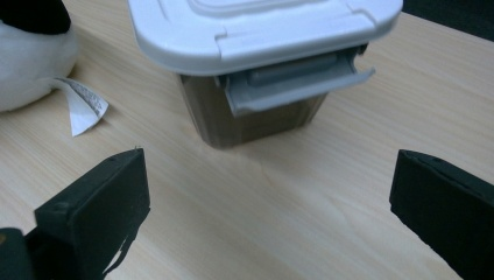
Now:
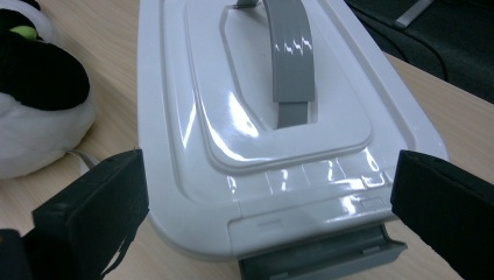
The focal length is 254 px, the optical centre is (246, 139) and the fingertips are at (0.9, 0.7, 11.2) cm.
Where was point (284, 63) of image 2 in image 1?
out of view
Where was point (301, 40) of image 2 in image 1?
out of view
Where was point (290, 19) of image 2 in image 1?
out of view
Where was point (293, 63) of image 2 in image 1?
out of view
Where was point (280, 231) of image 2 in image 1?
[265, 42]
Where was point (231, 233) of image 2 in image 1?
[218, 44]
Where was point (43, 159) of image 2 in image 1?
[30, 87]
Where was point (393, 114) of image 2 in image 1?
out of view
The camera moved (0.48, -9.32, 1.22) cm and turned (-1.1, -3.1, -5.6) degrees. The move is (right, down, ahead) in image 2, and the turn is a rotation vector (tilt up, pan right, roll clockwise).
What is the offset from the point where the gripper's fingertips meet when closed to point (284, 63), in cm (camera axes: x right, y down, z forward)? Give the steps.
Same point in image 1: out of view, so can't triangulate
Depth by eye ≈ 14.9 cm
Right of the camera = (x − centre x) × depth / focal length = (284 − 246) × 14.9 / 254 = 2.2 cm
Down from the camera = (y − centre y) × depth / focal length = (63 − 139) × 14.9 / 254 = -4.5 cm
From the fingertips = (right, down, depth) − fingertips = (2.2, -4.5, 14.9) − (0.9, 0.7, 11.2) = (1.3, -5.2, 3.7) cm
Between the fingers? no
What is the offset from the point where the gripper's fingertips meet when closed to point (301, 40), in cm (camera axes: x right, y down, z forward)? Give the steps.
Same point in image 1: out of view, so can't triangulate
Depth by eye ≈ 15.2 cm
Right of the camera = (x − centre x) × depth / focal length = (301 − 246) × 15.2 / 254 = 3.3 cm
Down from the camera = (y − centre y) × depth / focal length = (40 − 139) × 15.2 / 254 = -5.9 cm
From the fingertips = (right, down, depth) − fingertips = (3.3, -5.9, 15.2) − (0.9, 0.7, 11.2) = (2.4, -6.6, 4.0) cm
Between the fingers? no
